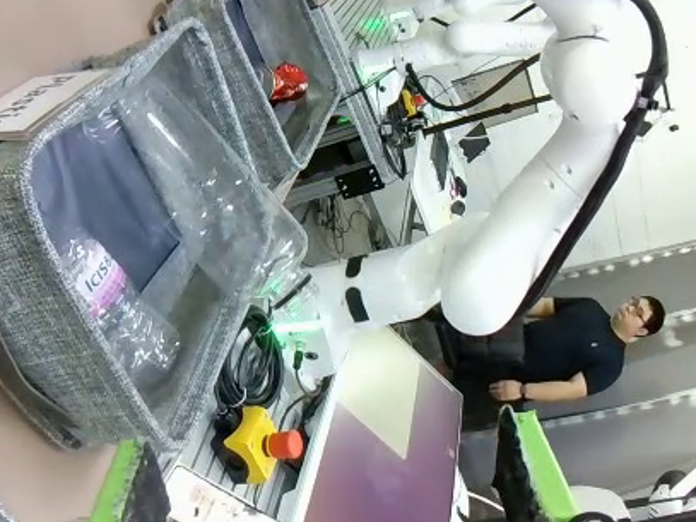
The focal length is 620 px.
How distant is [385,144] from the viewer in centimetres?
206.2

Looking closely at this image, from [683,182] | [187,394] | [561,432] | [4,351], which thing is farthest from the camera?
[683,182]

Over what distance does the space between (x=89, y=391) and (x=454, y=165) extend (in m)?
2.62

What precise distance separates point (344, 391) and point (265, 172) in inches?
21.10

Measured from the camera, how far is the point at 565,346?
261.3cm

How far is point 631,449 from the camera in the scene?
9.194 feet

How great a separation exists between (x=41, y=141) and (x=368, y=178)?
6.361 ft

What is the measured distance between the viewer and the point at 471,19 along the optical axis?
5.869ft

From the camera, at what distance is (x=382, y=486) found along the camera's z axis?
104.5cm

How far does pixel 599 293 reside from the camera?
3.73m

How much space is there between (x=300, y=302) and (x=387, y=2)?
237.1cm

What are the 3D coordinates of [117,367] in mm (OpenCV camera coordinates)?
(-126, 58, 321)

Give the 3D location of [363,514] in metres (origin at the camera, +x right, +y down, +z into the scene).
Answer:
(0.030, 0.416, 0.967)

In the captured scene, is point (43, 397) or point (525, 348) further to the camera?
point (525, 348)

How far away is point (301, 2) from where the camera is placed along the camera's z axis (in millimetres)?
853

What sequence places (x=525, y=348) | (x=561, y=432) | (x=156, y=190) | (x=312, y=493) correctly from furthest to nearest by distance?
(x=561, y=432), (x=525, y=348), (x=312, y=493), (x=156, y=190)

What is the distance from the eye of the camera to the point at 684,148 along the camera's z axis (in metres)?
3.19

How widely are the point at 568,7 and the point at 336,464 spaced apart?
0.75 metres

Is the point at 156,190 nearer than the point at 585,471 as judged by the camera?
Yes

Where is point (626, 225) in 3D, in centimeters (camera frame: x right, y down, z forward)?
(174.4, -22.9, 361.8)

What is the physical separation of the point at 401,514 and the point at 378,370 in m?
0.29

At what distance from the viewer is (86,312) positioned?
0.986 feet
